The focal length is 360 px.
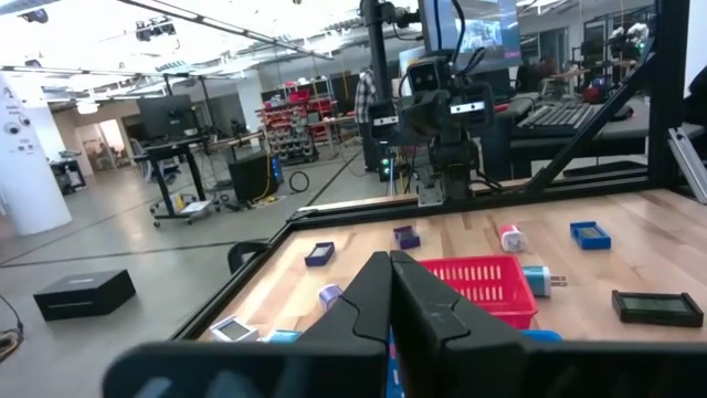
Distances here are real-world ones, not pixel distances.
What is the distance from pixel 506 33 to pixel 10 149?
18.406 feet

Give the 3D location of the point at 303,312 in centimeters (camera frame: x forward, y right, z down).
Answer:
(47.1, -7.1, 14.5)

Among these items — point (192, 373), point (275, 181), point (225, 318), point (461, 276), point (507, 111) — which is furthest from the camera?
point (275, 181)

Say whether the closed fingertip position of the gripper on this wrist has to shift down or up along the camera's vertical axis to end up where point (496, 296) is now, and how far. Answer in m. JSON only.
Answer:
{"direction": "down", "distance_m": 0.088}

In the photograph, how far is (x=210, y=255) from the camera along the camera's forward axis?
10.001 ft

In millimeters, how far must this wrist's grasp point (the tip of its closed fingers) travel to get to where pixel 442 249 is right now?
486

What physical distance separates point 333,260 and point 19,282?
3996mm

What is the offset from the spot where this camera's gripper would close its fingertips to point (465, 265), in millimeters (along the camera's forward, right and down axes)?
(297, 114, 53)

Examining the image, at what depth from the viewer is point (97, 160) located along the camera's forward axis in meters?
5.257

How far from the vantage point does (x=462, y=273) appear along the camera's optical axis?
0.409 meters

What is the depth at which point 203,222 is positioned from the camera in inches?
156.45

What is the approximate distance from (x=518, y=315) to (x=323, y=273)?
0.329 meters

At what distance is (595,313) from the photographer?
0.365 metres

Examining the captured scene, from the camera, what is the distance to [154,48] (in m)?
4.754

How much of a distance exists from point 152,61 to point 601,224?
223.62 inches

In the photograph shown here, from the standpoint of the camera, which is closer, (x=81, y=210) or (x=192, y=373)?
(x=192, y=373)

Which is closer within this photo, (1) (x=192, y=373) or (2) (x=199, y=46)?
(1) (x=192, y=373)

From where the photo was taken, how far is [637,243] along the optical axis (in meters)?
0.478

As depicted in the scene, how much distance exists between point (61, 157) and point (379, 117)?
6148 mm

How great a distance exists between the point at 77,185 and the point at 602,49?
7.547 m

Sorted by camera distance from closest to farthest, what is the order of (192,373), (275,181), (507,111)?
(192,373) → (507,111) → (275,181)

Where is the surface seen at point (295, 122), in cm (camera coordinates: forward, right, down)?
(507.3, -86.8, -113.5)

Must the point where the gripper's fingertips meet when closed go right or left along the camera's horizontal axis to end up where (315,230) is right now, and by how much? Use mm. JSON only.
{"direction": "left", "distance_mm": 99}

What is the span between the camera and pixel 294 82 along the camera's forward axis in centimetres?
500.8

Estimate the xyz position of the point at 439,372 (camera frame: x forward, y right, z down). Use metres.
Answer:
(0.061, 0.014, 0.029)

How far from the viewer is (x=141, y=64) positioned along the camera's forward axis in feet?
15.863
